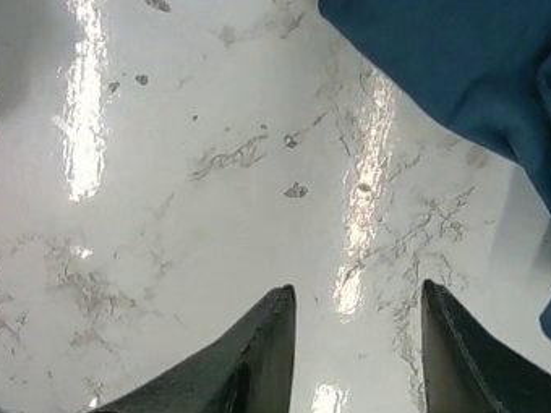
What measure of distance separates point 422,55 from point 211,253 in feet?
0.455

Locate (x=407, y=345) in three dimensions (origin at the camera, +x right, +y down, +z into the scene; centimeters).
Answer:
(7.4, 7.9, 35.1)

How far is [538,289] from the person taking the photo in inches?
13.54

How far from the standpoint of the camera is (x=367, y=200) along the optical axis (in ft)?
1.036

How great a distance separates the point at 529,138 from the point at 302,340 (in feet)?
0.520

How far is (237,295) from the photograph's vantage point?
330 millimetres

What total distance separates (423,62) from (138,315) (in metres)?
0.186

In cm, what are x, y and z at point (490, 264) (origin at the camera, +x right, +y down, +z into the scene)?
(11.7, 3.2, 33.6)

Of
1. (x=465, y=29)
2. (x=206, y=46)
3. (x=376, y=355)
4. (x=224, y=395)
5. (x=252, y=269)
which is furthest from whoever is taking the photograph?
(x=376, y=355)

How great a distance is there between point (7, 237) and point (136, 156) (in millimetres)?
71

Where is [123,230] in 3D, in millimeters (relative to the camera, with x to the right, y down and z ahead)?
(-70, 12, 312)

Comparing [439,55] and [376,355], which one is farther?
[376,355]

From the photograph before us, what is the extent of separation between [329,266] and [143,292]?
94 mm

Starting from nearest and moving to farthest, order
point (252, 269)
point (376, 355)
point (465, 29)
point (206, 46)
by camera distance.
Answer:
1. point (465, 29)
2. point (206, 46)
3. point (252, 269)
4. point (376, 355)

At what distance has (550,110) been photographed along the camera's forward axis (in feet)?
0.899

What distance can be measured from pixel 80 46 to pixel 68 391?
0.176 metres

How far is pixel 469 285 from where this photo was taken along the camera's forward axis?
340 mm

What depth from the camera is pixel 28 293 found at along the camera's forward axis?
12.60 inches

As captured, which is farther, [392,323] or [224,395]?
[392,323]

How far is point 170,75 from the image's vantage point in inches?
11.29

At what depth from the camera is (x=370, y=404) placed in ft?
1.193

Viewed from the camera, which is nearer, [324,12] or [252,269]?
[324,12]

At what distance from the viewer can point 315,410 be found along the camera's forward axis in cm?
36.2
